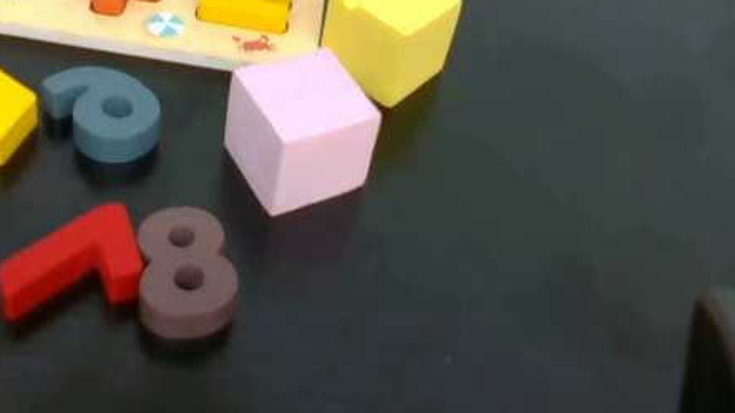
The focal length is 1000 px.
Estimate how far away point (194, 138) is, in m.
0.29
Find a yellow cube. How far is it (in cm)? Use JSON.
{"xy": [392, 15], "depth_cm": 31.0}
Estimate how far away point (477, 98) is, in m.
0.33
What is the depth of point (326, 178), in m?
0.28
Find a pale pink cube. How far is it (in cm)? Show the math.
Position in the image: (304, 123)
Edge pixels: (229, 151), (373, 104)
Size in pixels = √((373 − 229)² + (151 − 104)²) = 151 px
Real size ≈ 4.4 cm
Distance = focal length × real size / size in pixels = 1000 × 4.4 / 151 = 29.1 cm
